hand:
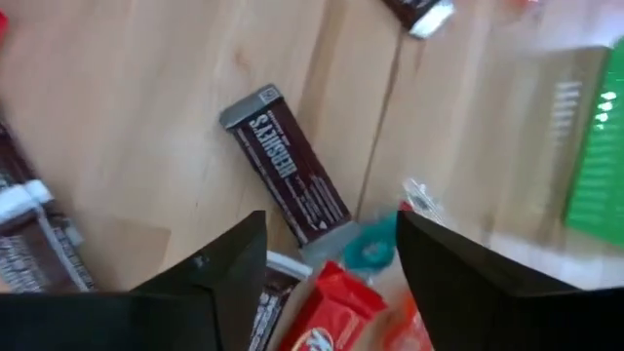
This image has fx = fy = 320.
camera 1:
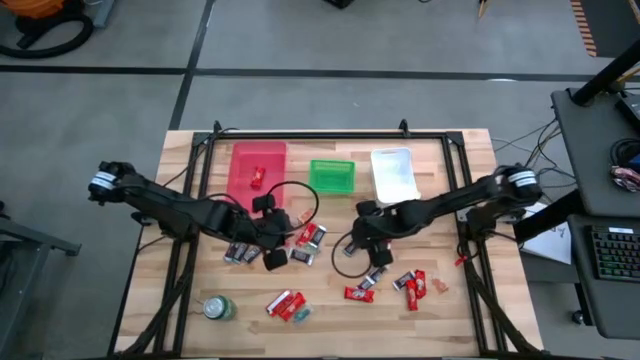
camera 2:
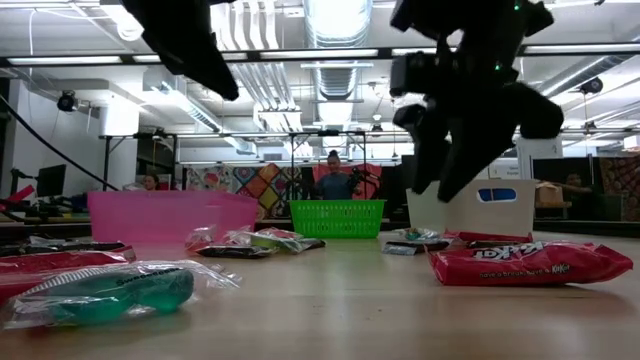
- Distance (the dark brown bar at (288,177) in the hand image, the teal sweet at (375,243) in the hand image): 6 cm
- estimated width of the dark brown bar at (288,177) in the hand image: 3 cm
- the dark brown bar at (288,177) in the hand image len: 8 cm
